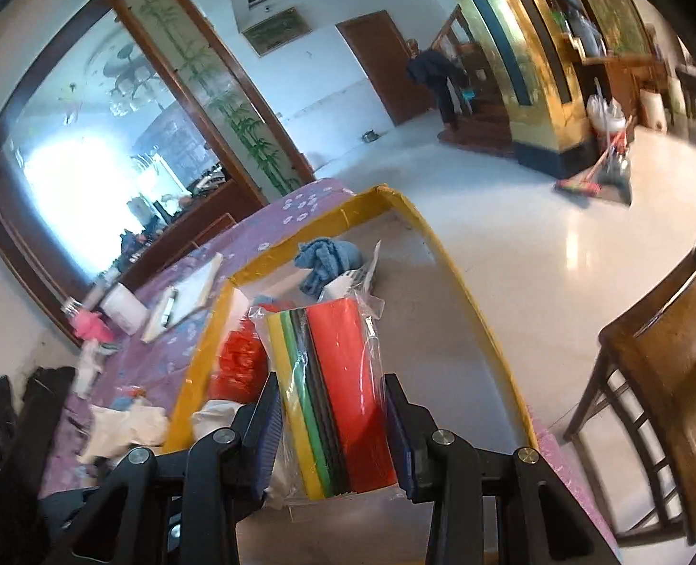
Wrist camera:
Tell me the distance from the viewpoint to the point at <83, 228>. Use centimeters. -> 119.9 centimeters
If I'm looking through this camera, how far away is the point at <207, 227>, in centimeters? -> 117.9 centimeters
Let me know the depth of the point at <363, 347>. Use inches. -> 4.3 inches
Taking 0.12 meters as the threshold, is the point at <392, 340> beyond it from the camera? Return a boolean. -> true
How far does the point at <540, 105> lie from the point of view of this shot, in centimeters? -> 123.0 centimeters
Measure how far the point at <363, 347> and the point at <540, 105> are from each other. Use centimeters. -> 194.5 centimeters
